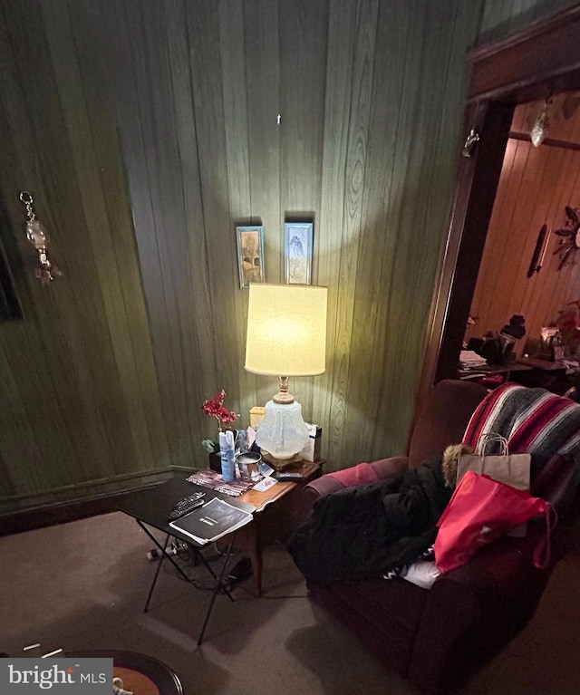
What distance is the decorative wall item at (x=39, y=243) from the camera at? Give it in m. Answer in JSON.
Answer: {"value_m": 1.75}
How far is the red fabric bag at (x=487, y=520) from where the picture was taken? Give it in m. Answer in JSON.
Answer: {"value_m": 1.25}
Give the depth of the spray bottle at (x=227, y=456) relative to the camera. Give it in m. Answer in JSON.
Answer: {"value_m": 1.73}
How far off is the table lamp from whoever took this picture? Give it in m. Answer in JSON.
Answer: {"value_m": 1.66}
Given the spot at pixel (x=55, y=40) and the spot at pixel (x=533, y=28), return the one farther from the camera. Answer in JSON.
Answer: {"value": "spot at pixel (x=55, y=40)"}
